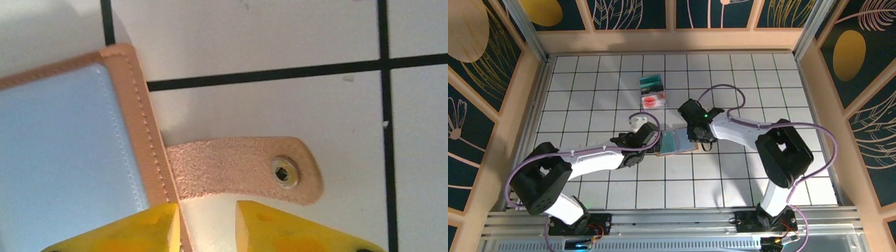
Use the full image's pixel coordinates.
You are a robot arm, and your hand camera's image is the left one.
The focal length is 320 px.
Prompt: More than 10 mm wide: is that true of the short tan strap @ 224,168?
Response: Yes

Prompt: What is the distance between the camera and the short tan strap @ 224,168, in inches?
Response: 4.7 in

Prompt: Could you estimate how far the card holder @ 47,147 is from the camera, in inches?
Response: 4.7 in

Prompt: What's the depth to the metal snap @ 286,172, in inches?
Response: 4.7 in

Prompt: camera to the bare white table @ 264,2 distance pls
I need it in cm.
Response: 11.5 cm

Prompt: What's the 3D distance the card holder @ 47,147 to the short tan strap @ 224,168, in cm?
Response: 6.7 cm

